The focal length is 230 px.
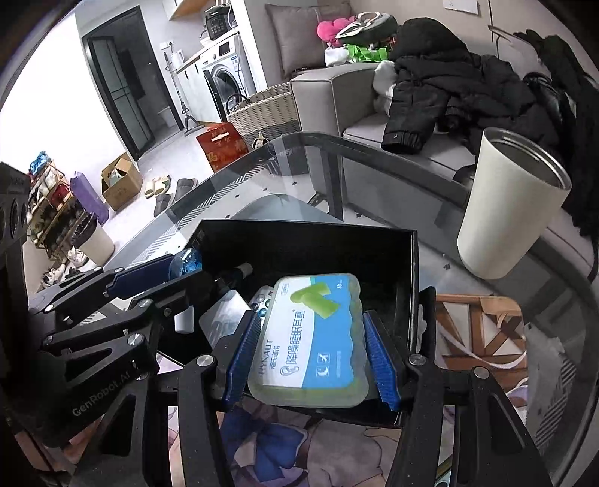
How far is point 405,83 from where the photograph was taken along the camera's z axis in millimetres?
518

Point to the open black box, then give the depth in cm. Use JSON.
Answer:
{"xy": [374, 236], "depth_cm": 14.6}

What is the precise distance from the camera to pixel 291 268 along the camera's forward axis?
19.9 cm

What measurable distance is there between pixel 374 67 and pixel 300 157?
0.535m

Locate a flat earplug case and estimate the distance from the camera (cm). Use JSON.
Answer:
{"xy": [310, 343], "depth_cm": 10.1}

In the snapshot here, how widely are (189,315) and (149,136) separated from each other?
351.1 cm

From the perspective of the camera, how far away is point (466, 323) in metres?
0.160

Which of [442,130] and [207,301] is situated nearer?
[207,301]

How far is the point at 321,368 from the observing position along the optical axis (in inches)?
3.54

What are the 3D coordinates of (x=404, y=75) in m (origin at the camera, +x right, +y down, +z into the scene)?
(0.312, -0.613, 0.532)

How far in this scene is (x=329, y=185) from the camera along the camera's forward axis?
0.337 meters

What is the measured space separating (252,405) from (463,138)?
714 millimetres

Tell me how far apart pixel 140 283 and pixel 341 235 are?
0.470ft

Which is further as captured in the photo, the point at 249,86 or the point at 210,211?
the point at 249,86

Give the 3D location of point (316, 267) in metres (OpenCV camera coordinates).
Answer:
(0.005, 0.006, 0.188)

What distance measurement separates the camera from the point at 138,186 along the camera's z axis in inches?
59.79

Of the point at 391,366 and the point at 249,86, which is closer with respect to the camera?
the point at 391,366

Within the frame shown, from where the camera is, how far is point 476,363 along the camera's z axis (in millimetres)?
138

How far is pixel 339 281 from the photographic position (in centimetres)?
12.8
